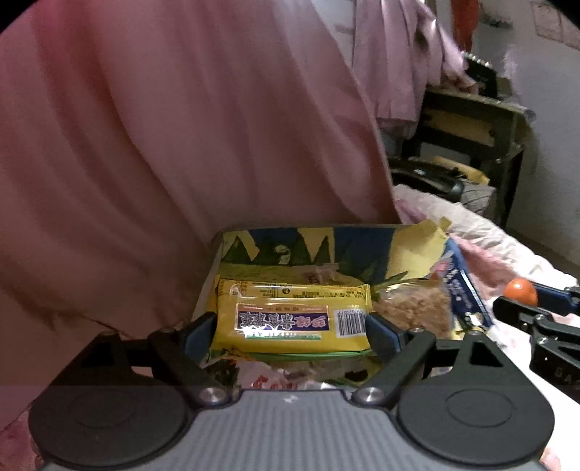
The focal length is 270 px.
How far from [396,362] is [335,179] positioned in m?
0.332

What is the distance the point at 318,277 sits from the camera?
32.3 centimetres

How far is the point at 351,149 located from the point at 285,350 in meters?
0.293

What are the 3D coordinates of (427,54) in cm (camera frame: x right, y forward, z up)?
(36.8, 51.3, 53.8)

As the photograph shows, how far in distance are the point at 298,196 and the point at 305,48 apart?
218 mm

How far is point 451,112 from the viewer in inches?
23.75

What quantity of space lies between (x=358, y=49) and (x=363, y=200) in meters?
0.441

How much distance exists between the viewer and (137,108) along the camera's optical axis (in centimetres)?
22.9

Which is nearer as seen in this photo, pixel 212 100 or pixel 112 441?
pixel 112 441

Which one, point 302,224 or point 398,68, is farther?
point 398,68

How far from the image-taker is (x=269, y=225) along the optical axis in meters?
0.425

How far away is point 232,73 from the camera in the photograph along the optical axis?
295mm

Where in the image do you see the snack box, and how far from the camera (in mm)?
(276, 239), 409 mm

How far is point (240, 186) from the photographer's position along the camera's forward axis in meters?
0.381

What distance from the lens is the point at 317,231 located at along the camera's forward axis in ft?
1.335

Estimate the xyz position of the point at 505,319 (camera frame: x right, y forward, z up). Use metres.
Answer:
(0.152, 0.142, -0.048)

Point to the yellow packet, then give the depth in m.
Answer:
[290,312], 0.143 m

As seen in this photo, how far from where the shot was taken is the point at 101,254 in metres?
0.298

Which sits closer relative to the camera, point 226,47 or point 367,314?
point 367,314
